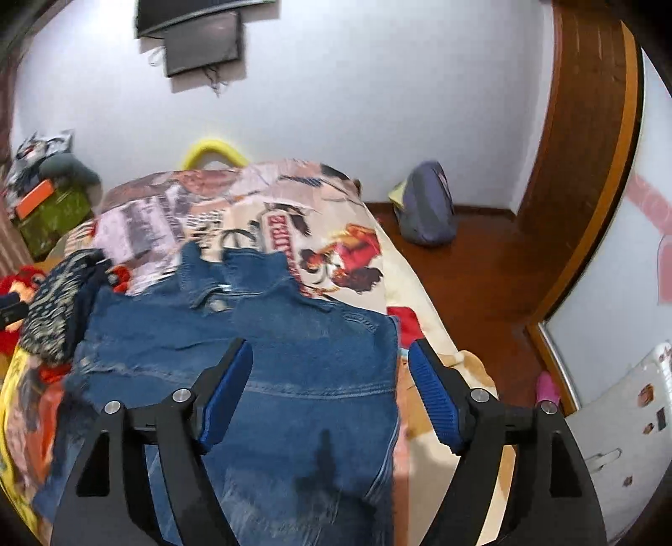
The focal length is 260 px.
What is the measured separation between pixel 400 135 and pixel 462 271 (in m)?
0.78

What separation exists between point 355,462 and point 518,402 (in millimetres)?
862

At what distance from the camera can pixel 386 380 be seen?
0.25m

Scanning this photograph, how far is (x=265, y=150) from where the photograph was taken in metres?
1.19

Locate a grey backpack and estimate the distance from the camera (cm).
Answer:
[426, 210], 123.9 cm

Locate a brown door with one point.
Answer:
(584,139)

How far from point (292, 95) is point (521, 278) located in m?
1.53

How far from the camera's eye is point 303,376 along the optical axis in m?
0.27

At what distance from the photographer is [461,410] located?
6.6 cm

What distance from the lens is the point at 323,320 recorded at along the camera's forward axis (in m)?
0.33

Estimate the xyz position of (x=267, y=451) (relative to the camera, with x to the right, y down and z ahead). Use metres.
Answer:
(-0.061, 0.173, 0.212)

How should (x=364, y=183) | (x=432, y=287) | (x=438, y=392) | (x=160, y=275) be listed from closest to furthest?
(x=438, y=392) → (x=160, y=275) → (x=432, y=287) → (x=364, y=183)

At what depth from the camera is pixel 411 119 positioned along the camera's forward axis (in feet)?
3.73

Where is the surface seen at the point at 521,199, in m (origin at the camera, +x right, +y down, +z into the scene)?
(1.402, -0.579, 1.430)

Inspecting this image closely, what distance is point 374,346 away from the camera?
28.6cm

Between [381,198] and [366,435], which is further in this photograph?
[381,198]

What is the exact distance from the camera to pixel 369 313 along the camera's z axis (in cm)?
34.4

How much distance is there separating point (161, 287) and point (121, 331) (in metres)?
0.09

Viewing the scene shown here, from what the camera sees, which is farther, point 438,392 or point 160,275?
point 160,275
